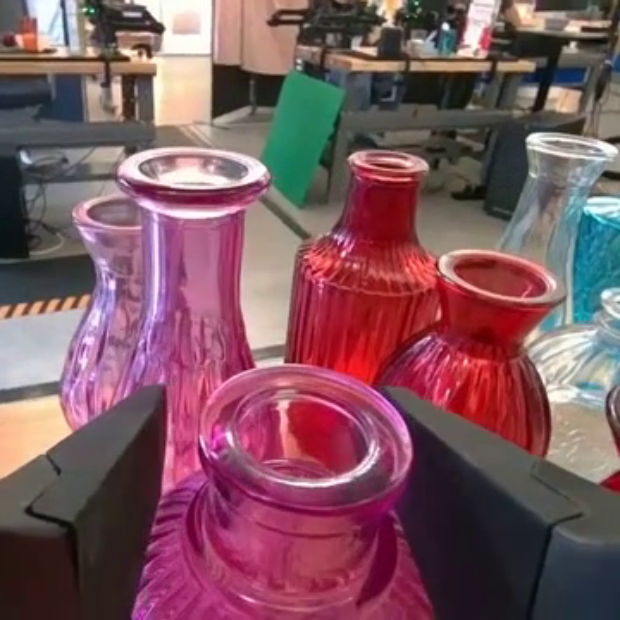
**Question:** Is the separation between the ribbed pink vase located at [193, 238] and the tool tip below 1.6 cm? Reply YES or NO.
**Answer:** NO

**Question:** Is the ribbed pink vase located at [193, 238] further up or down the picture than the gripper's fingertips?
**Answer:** up

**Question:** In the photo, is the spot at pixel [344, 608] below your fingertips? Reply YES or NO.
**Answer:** YES

